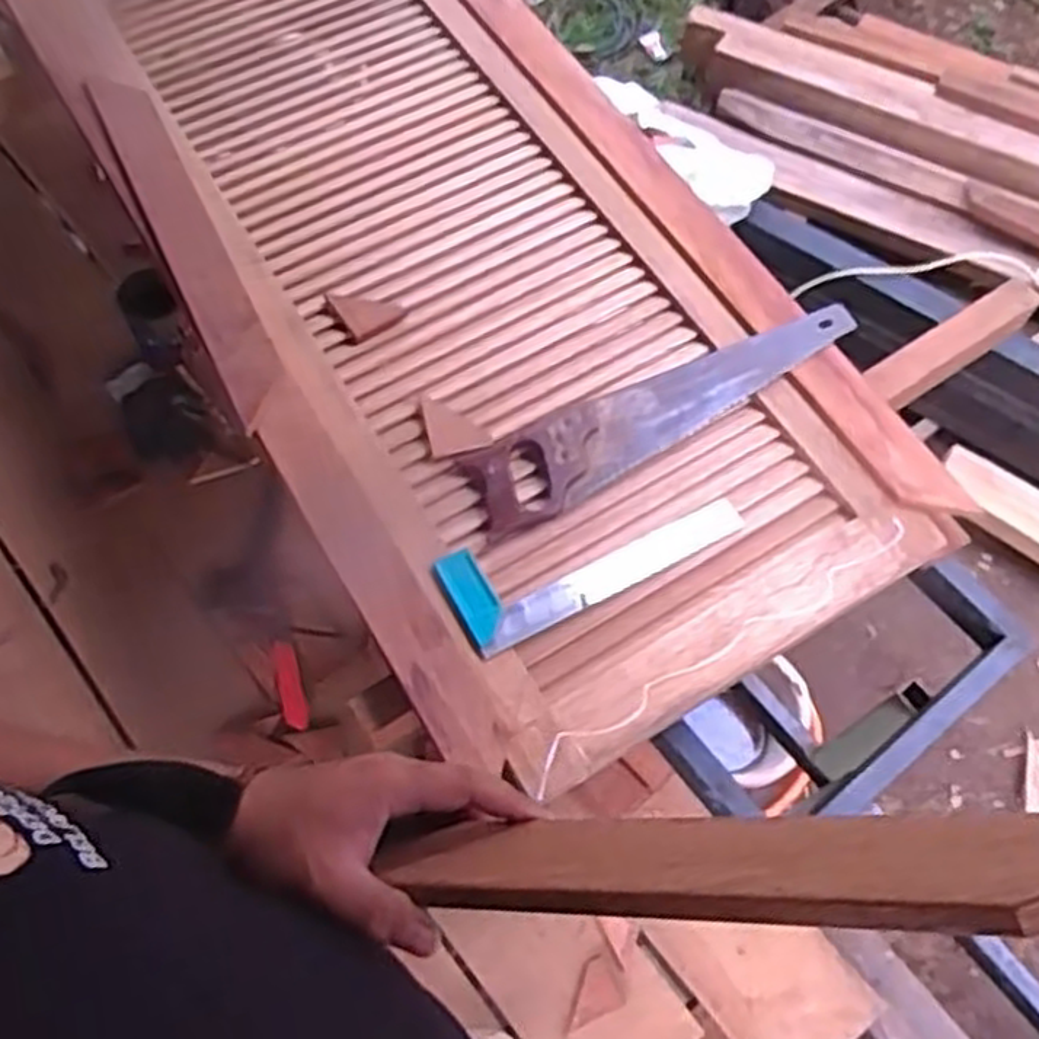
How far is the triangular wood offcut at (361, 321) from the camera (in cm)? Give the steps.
Edges: (324, 299), (407, 313)
Actual size: about 9.8 cm
Apparent size = sqrt((407 - 324)^2 + (313 - 299)^2) = 84 px
Focal length: about 980 px
Depth = focal length * actual size / apparent size = 980 * 9.8 / 84 = 114.3 cm
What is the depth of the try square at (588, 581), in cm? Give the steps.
Edges: (465, 632), (728, 499)
Actual size: about 30.0 cm
Apparent size = sqrt((728 - 465)^2 + (632 - 499)^2) = 295 px
Depth = focal length * actual size / apparent size = 980 * 30.0 / 295 = 99.7 cm
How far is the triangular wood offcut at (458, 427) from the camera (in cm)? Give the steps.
Edges: (424, 396), (441, 460)
Actual size: about 7.3 cm
Apparent size = sqrt((441 - 424)^2 + (460 - 396)^2) = 66 px
Depth = focal length * actual size / apparent size = 980 * 7.3 / 66 = 108.4 cm
